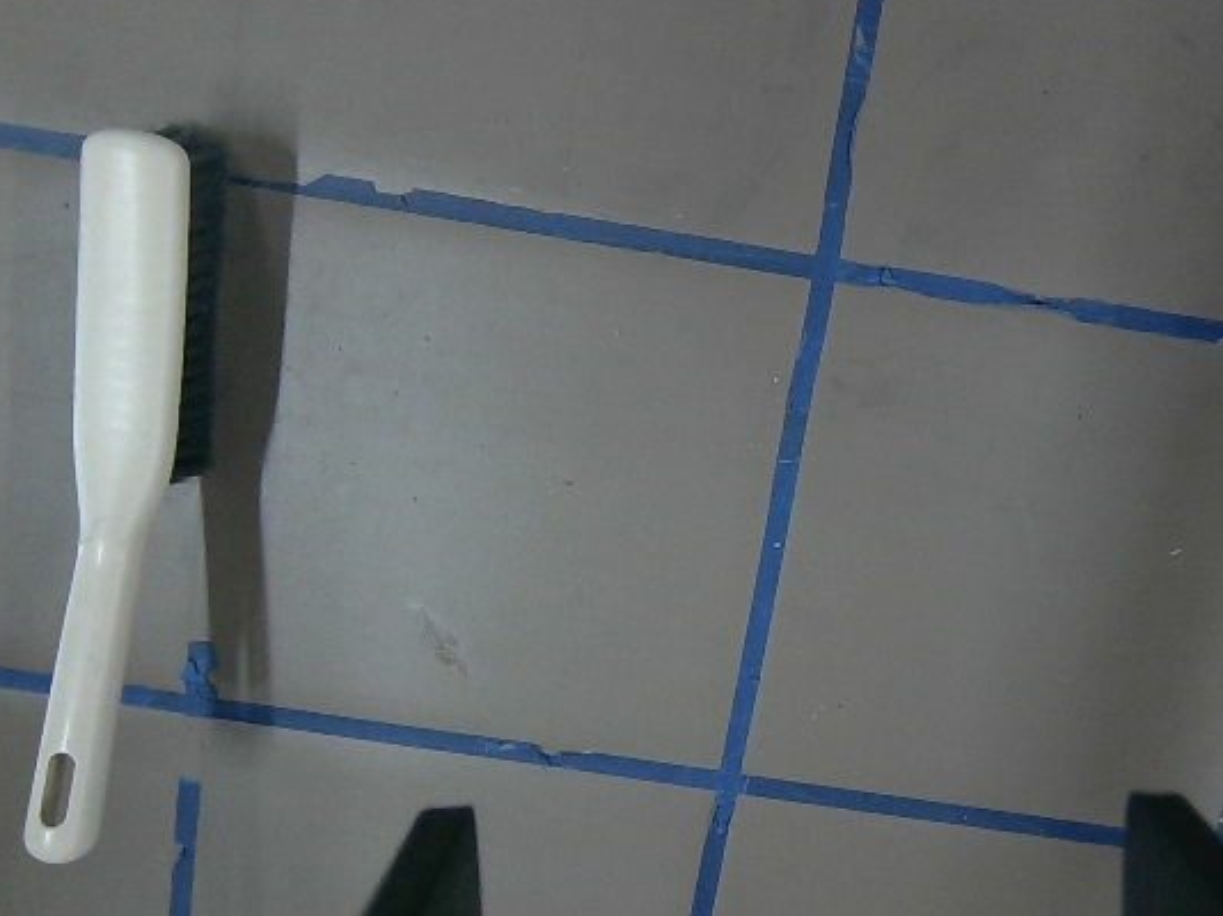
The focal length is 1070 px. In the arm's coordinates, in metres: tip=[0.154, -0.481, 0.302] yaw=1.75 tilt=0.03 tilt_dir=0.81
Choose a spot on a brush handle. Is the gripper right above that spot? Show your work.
Brush handle: at (131, 172)
Going straight down, the gripper lands at: (732, 480)
Gap right in the image ≈ -0.220 m
Gap up in the image ≈ 0.129 m
Image right, in the arm's axes = (cos(yaw), sin(yaw)) = (cos(1.75), sin(1.75)) = (-0.178, 0.984)
Image up, in the arm's axes = (-sin(yaw), cos(yaw)) = (-0.984, -0.178)
Move = gap right × image right + gap up × image up = -0.220 × (-0.178, 0.984) + 0.129 × (-0.984, -0.178) = (-0.088, -0.239) m
Goal = tip + move = (0.154, -0.481) + (-0.088, -0.239) = (0.066, -0.720) m
Length of the move = √((-0.088)² + (-0.239)²) = 0.255 m
Lined up (within 0.02 m)? 0.255 ≥ 0.02, so no
